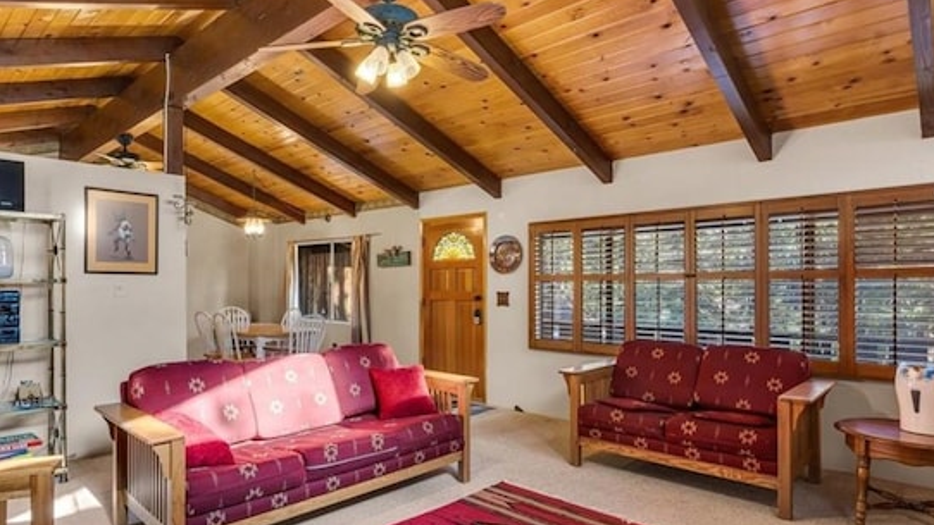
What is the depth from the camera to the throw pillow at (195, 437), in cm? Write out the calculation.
Opposite edges: (156, 415), (232, 463)
Actual size across the view ≈ 43.1 cm
Size in pixels = √((232 − 156)² + (463 − 415)²) = 90 px
Focal length ≈ 560 px
Distance = focal length × actual size / size in pixels = 560 × 43.1 / 90 = 268.2 cm
